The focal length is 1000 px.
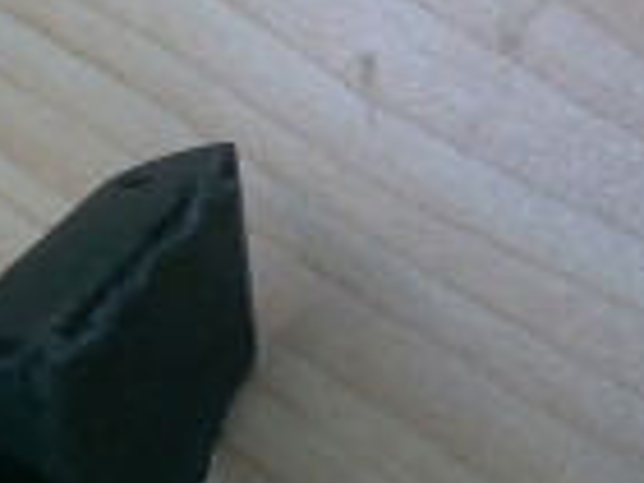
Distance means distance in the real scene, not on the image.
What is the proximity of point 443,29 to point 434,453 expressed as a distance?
0.050m

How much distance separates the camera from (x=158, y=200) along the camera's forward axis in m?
0.081

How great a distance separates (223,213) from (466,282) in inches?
1.26

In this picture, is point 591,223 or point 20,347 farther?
point 591,223

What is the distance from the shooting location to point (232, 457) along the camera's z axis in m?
0.105

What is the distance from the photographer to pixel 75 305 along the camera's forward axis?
0.224ft

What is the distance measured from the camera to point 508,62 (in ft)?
0.379

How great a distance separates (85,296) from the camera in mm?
69

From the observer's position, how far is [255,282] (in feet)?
0.365

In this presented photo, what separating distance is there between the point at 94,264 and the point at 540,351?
0.157 ft

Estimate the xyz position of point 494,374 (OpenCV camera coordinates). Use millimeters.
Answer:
(18, 13, 102)

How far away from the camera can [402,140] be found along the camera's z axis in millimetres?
114

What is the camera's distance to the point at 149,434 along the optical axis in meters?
0.075

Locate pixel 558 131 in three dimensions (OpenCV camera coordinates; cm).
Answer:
(2.7, -1.2, 11.1)

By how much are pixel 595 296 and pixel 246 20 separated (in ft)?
0.179

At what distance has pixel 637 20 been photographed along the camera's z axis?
11.4 cm

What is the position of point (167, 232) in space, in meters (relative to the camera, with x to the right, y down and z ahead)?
(-0.011, -0.001, 0.079)

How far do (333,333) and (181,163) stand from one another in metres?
0.028

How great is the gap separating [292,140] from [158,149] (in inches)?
0.60
